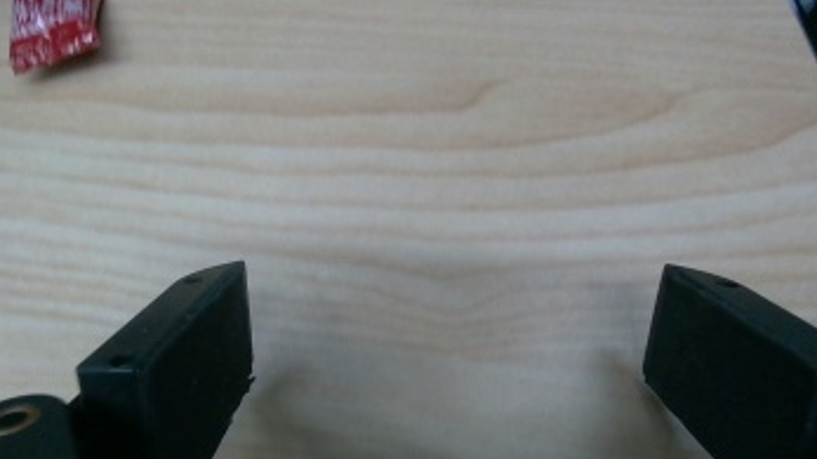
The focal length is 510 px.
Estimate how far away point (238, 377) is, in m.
0.10
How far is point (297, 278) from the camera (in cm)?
11.8
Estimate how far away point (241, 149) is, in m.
0.14
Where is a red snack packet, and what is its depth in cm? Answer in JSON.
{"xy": [52, 34], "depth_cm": 15.1}
